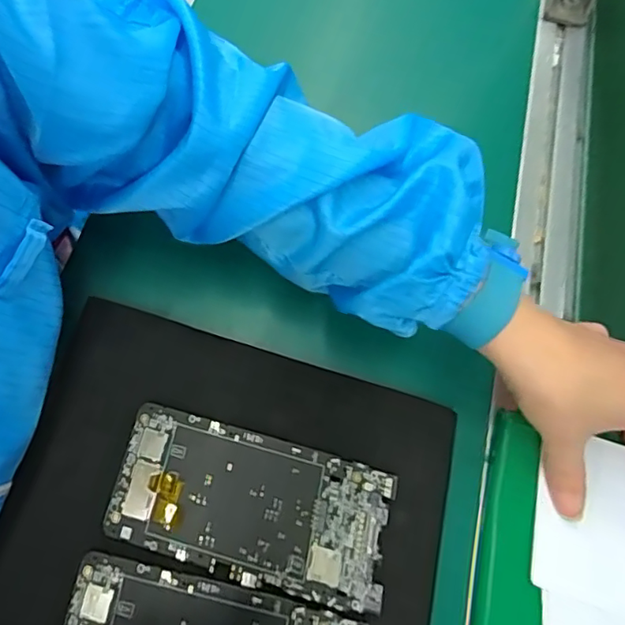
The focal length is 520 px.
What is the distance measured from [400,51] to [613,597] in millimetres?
1357

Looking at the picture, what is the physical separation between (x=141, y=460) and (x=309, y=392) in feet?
0.359

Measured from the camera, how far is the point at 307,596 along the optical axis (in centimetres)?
32.1

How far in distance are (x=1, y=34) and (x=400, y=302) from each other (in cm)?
22.2

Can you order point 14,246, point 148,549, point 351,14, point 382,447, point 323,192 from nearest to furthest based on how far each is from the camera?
point 14,246 < point 323,192 < point 148,549 < point 382,447 < point 351,14

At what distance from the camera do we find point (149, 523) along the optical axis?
31.4cm

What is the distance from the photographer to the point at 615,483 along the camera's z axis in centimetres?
35.5

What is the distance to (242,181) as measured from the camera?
26.8 centimetres

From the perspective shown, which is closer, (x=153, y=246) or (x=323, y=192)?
(x=323, y=192)

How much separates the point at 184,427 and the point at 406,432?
0.135m

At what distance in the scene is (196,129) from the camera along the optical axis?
23.7 cm

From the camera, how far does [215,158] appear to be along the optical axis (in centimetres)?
24.8

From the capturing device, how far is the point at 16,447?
26.3cm

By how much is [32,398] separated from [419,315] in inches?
8.19

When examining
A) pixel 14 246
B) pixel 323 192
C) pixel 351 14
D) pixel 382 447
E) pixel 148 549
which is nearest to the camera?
pixel 14 246

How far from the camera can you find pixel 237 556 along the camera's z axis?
1.049 feet

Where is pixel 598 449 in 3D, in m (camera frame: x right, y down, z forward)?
(0.163, 0.073, 0.357)

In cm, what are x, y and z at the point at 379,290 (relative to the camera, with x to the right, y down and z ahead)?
(3.1, -1.5, 27.7)

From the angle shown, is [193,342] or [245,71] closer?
[245,71]

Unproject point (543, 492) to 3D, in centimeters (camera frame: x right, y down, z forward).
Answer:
(12.6, 9.5, 34.6)

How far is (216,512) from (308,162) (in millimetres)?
206

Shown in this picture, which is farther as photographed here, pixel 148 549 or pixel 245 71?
pixel 148 549

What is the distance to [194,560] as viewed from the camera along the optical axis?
1.035 feet
